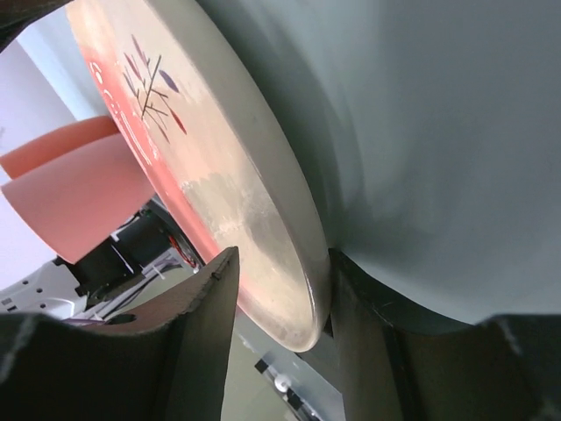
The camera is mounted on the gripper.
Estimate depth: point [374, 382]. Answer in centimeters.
Looks like 6.3 centimeters.
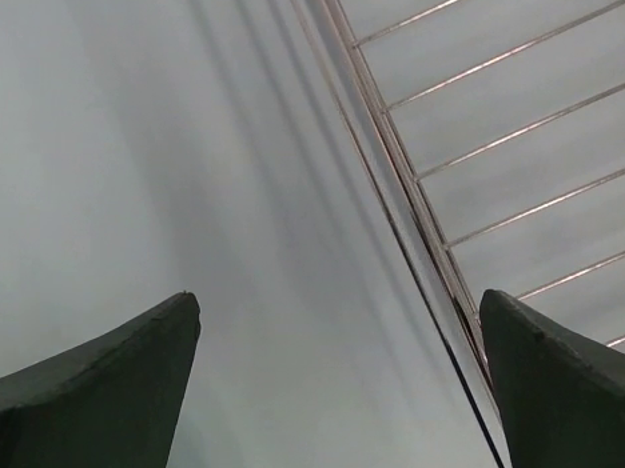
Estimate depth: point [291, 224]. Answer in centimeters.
Looks like 23.3 centimeters.
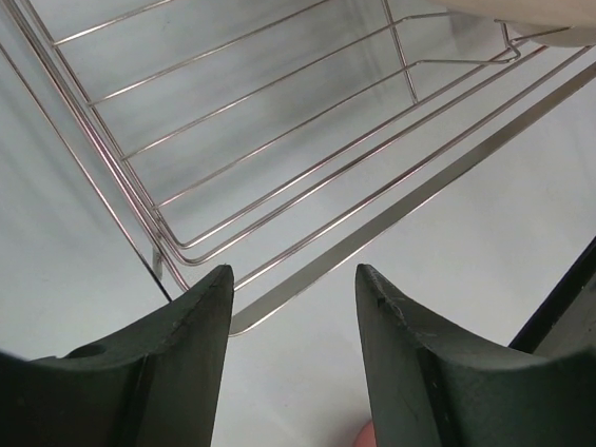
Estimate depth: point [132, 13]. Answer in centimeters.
Looks like 21.1 centimeters.
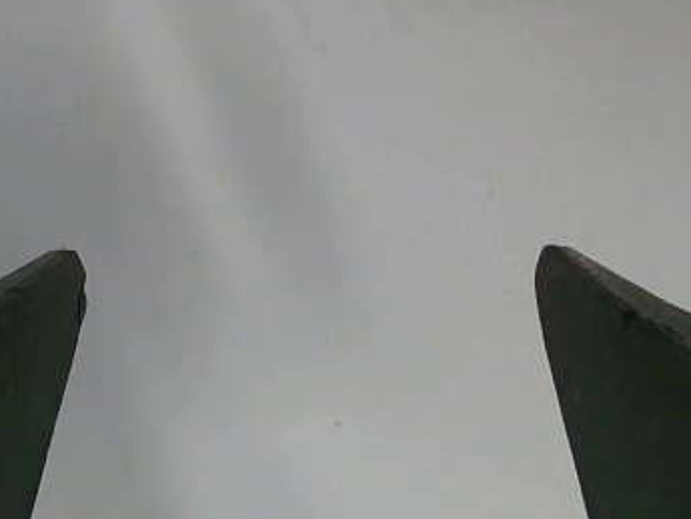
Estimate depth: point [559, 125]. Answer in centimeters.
Looks like 28.4 centimeters.
